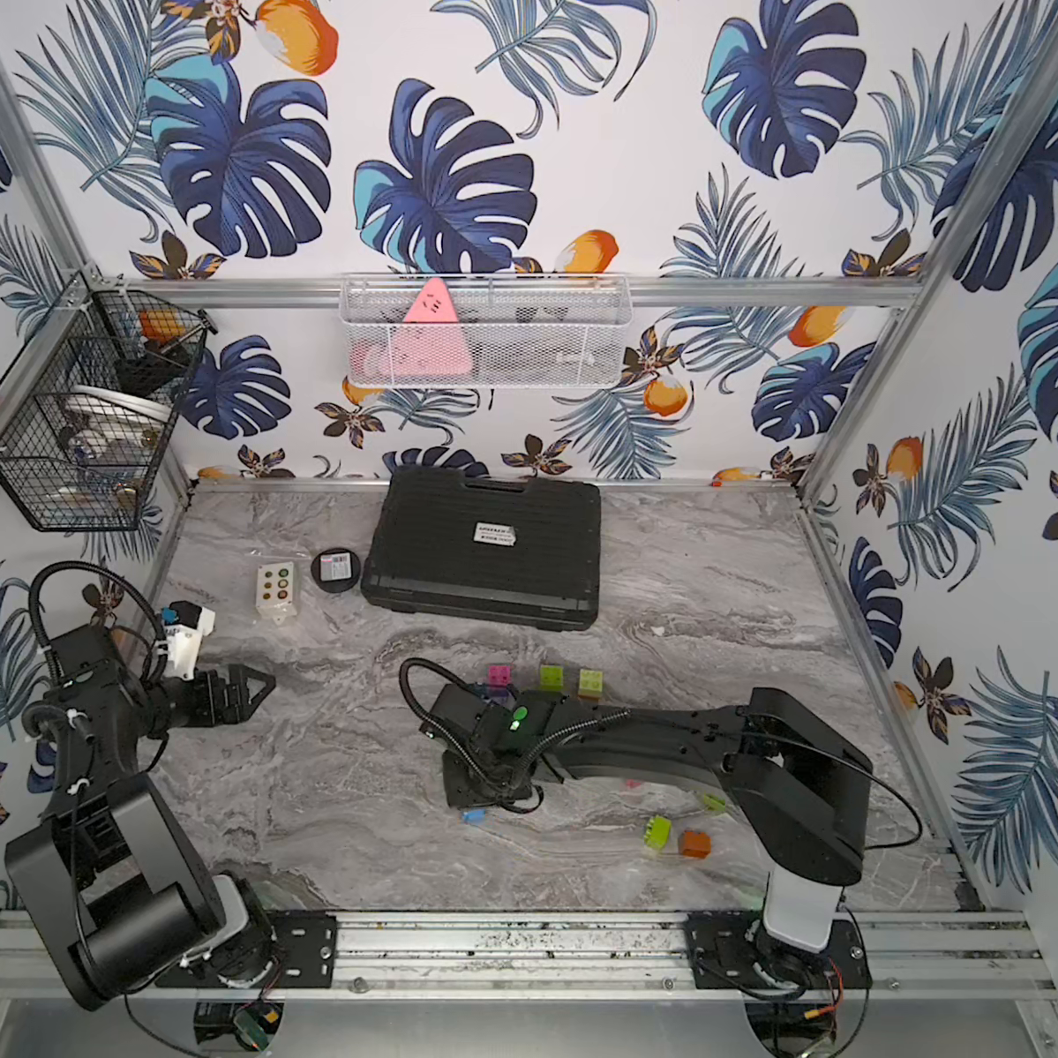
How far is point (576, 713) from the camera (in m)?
0.602
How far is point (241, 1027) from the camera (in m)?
0.721
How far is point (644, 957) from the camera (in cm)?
76.8
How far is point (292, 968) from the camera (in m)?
0.760
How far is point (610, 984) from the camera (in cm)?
75.0
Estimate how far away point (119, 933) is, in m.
0.428
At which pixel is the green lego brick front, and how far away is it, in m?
(657, 832), 0.826 m
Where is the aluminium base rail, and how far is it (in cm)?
(522, 958), 76.4 cm
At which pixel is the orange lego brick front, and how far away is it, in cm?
(693, 844), 83.7 cm
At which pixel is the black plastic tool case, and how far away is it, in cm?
(435, 532), 106.9 cm
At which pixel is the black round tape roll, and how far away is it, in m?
(335, 571), 1.090 m
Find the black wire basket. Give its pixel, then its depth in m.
(78, 441), 0.847 m
